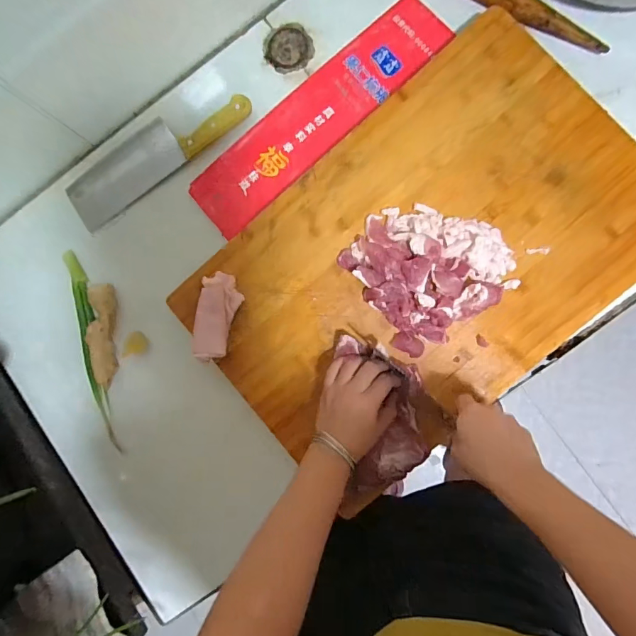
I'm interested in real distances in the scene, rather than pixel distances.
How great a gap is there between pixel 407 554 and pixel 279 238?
45.4 cm

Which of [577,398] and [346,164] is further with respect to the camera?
[577,398]

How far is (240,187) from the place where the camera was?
0.569 metres

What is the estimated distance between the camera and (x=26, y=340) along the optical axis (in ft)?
1.982

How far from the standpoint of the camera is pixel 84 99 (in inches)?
21.55

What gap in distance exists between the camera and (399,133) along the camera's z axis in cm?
52.3

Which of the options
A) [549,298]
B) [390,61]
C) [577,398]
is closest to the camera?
[549,298]

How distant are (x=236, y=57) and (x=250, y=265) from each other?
301mm

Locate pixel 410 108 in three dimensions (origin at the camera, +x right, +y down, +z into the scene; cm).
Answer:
(11.7, -26.6, 52.1)

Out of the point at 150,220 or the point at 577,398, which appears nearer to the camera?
the point at 150,220

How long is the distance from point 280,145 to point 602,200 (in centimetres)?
41.1

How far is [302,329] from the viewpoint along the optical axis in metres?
0.533

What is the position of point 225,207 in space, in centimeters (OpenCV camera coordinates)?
(-12.8, -15.3, 57.0)

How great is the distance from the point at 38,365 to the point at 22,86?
36.5cm

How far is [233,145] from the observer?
0.568 meters

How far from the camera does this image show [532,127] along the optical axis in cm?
50.6

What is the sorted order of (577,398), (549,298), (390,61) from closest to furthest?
(549,298)
(390,61)
(577,398)

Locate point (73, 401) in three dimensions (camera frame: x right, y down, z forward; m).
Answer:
(-0.348, 0.119, 0.586)

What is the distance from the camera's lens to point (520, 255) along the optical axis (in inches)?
19.82

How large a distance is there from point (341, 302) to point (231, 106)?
308mm

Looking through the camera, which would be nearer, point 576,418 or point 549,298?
point 549,298

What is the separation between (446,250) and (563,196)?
6.31 inches

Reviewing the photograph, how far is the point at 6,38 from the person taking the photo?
0.453m
